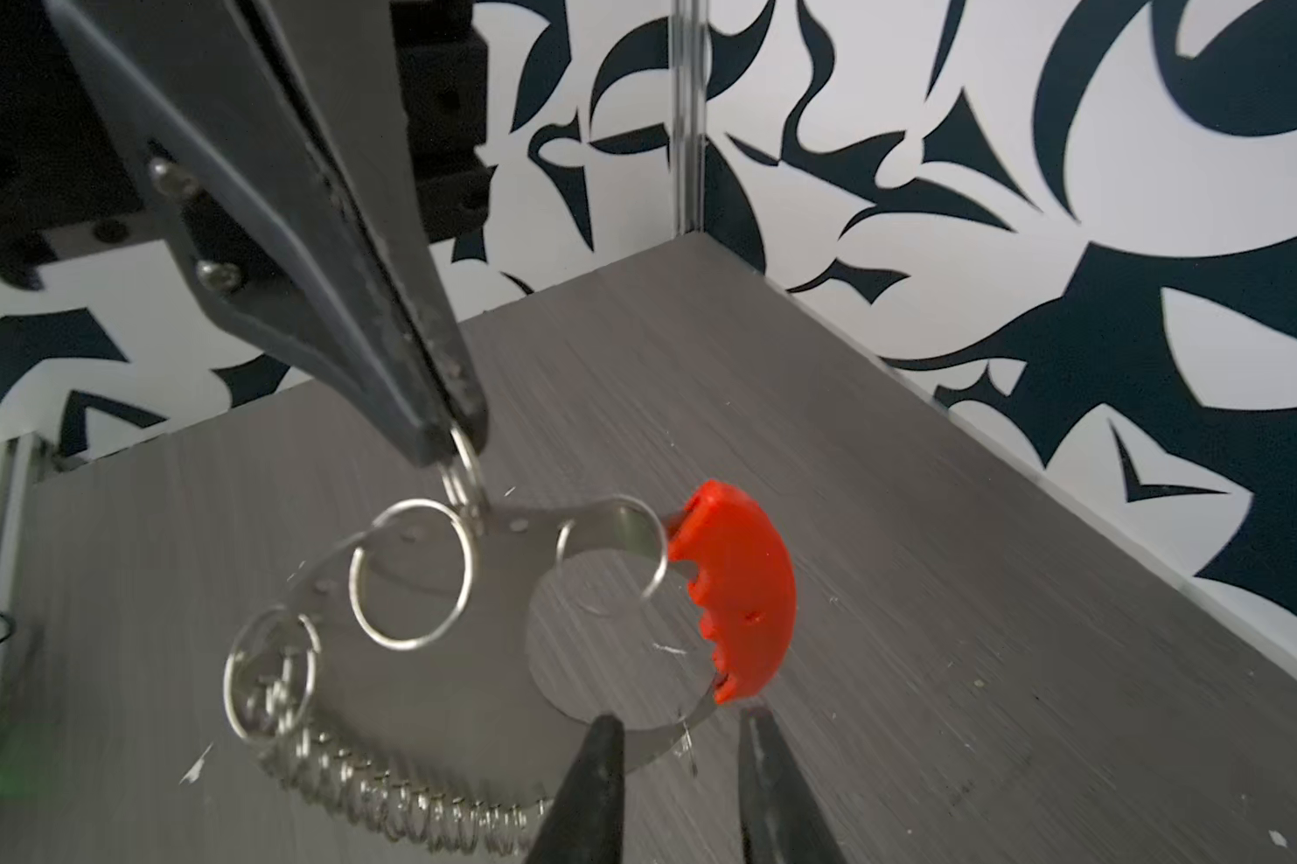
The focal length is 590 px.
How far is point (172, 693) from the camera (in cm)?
38.3
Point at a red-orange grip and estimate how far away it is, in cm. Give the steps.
Pixel: (727, 538)
Edge pixels: (691, 600), (791, 568)
Apparent size = √((791 − 691)² + (600 − 568)²) = 105 px
True size ≈ 2.6 cm
Depth = focal length × true size / apparent size = 590 × 2.6 / 105 = 14.6 cm
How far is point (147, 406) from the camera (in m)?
0.59
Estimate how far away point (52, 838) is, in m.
0.33
